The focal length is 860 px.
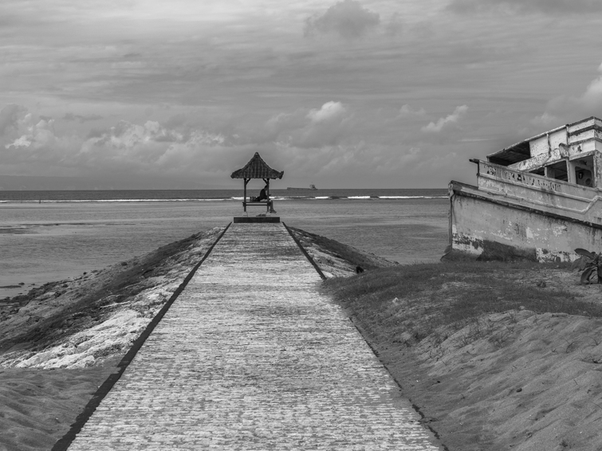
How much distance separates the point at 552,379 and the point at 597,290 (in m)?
5.44

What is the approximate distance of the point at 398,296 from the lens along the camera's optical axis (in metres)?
12.4

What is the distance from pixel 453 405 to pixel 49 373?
4.05 metres

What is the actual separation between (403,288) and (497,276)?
2040 millimetres

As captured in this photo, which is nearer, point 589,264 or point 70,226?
point 589,264

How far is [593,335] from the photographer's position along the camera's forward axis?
25.4 ft

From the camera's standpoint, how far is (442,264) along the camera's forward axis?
16.8 meters

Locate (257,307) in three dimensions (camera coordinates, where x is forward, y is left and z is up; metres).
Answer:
(12.35, 0.62, -1.18)

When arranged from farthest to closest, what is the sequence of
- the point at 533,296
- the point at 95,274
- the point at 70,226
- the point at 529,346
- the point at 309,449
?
the point at 70,226 → the point at 95,274 → the point at 533,296 → the point at 529,346 → the point at 309,449

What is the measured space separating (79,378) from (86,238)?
37496 millimetres

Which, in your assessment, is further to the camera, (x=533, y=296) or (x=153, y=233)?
(x=153, y=233)

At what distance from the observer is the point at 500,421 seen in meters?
6.59

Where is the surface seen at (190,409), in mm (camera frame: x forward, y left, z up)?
(7104, 904, -1511)

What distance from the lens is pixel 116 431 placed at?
650 cm

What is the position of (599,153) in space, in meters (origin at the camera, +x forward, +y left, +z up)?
(21.83, -7.66, 1.85)

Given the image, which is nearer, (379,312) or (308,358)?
(308,358)

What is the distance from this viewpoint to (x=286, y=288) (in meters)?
14.6

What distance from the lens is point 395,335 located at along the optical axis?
33.4 feet

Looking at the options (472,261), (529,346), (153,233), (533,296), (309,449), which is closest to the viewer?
(309,449)

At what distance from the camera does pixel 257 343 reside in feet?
31.8

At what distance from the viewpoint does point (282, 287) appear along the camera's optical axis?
14.8 m

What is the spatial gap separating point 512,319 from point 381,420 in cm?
297

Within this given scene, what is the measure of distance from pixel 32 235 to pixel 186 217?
2267 cm
